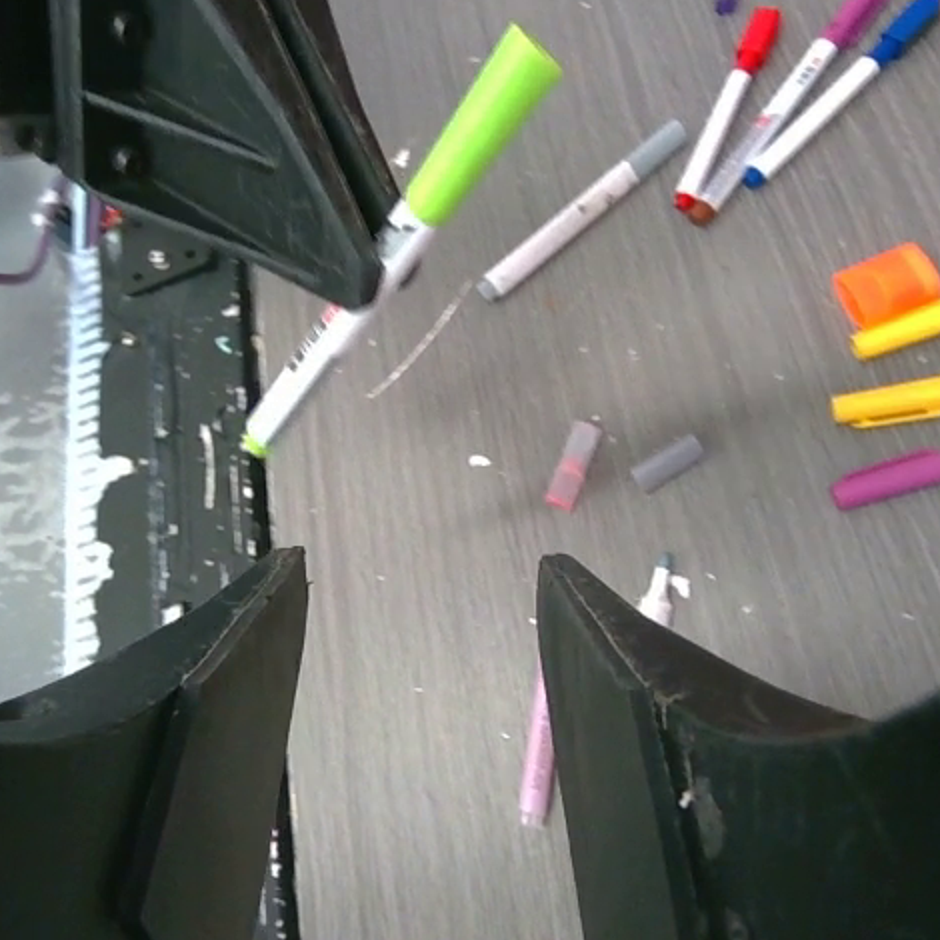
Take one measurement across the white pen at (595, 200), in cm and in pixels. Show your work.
Physical span ≈ 12.3 cm
Edges: (482, 295), (683, 127)
Span in the image = √((683 - 482)² + (295 - 127)²) = 262 px
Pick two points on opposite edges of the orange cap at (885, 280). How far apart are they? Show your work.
Physical span ≈ 2.6 cm
Edges: (875, 257), (901, 315)
Span in the image = √((901 - 875)² + (315 - 257)²) = 64 px
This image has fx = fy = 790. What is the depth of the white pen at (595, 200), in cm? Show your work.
Distance from the camera = focal length × physical span / span in the image = 790 × 12.3 / 262 = 37.1 cm
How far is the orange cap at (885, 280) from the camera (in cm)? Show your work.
Distance from the camera = focal length × physical span / span in the image = 790 × 2.6 / 64 = 32.1 cm
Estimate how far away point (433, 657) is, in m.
0.35
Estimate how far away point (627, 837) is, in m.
0.08
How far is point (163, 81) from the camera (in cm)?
18.0
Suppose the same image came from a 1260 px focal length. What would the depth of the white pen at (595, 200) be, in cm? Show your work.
Distance from the camera = focal length × physical span / span in the image = 1260 × 12.3 / 262 = 59.2 cm
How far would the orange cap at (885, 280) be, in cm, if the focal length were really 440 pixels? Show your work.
Distance from the camera = focal length × physical span / span in the image = 440 × 2.6 / 64 = 17.9 cm
